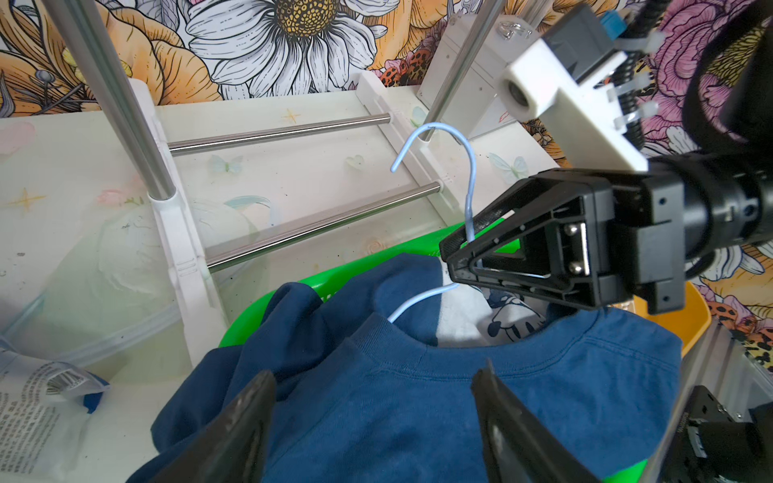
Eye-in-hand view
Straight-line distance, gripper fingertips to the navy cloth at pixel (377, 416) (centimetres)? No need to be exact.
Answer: 9
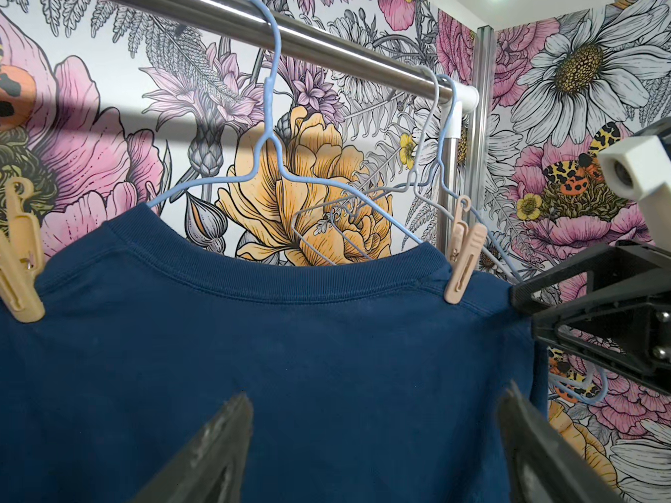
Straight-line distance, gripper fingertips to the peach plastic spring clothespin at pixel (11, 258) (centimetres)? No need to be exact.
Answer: 22
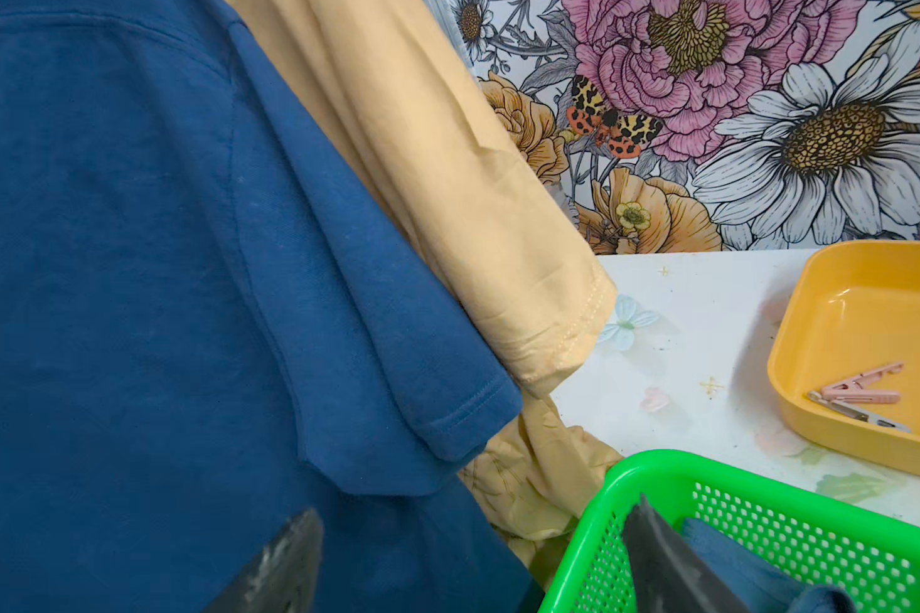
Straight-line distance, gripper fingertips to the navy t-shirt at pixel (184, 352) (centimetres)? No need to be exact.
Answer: 20
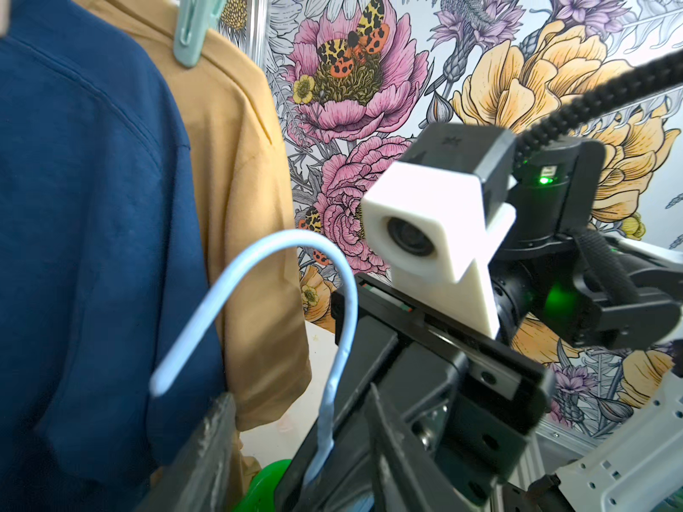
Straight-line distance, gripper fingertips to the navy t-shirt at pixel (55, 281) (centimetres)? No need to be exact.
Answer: 18
